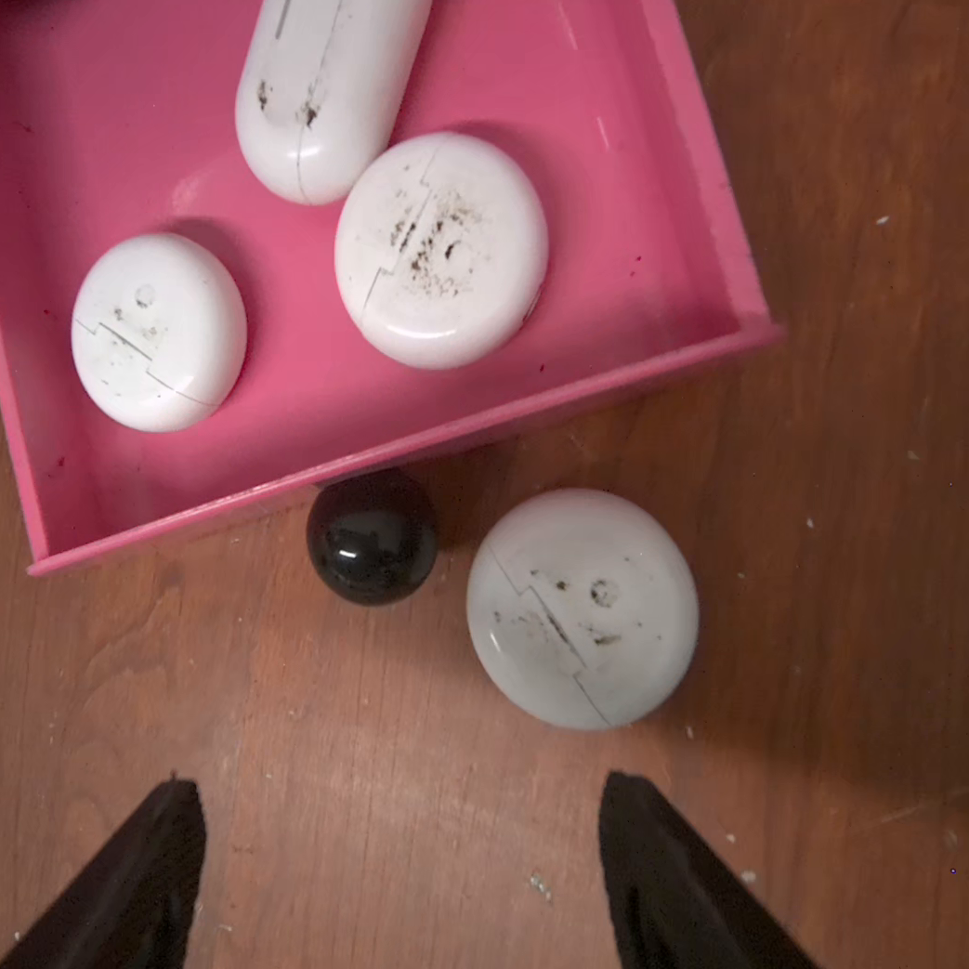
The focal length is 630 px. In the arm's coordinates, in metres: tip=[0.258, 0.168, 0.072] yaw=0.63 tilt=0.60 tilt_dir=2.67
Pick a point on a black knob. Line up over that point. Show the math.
Black knob: at (371, 529)
Going straight down, the gripper lands at: (492, 699)
Gap right in the picture ≈ -0.021 m
Gap up in the picture ≈ 0.040 m
Picture right, in the arm's axes = (cos(yaw), sin(yaw)) = (cos(0.63), sin(0.63)) = (0.808, 0.589)
Picture up, in the arm's axes = (-sin(yaw), cos(yaw)) = (-0.589, 0.808)
Move = gap right * picture right + gap up * picture up = -0.021 * (0.808, 0.589) + 0.040 * (-0.589, 0.808) = (-0.041, 0.020) m
New position = tip + move = (0.258, 0.168) + (-0.041, 0.020) = (0.217, 0.188) m
Distance to move = sqrt((-0.041)^2 + 0.020^2) = 0.046 m
Already lined up (within 0.02 m)? 0.046 >= 0.02, so no
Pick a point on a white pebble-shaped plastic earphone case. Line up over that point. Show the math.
White pebble-shaped plastic earphone case: at (581, 586)
Going straight down, the gripper lands at: (492, 699)
Gap right in the picture ≈ 0.023 m
Gap up in the picture ≈ 0.029 m
Picture right, in the arm's axes = (cos(yaw), sin(yaw)) = (cos(0.63), sin(0.63)) = (0.808, 0.589)
Picture up, in the arm's axes = (-sin(yaw), cos(yaw)) = (-0.589, 0.808)
Move = gap right * picture right + gap up * picture up = 0.023 * (0.808, 0.589) + 0.029 * (-0.589, 0.808) = (0.002, 0.037) m
New position = tip + move = (0.258, 0.168) + (0.002, 0.037) = (0.260, 0.205) m
Distance to move = sqrt(0.002^2 + 0.037^2) = 0.037 m
Already lined up (within 0.02 m)? 0.037 >= 0.02, so no
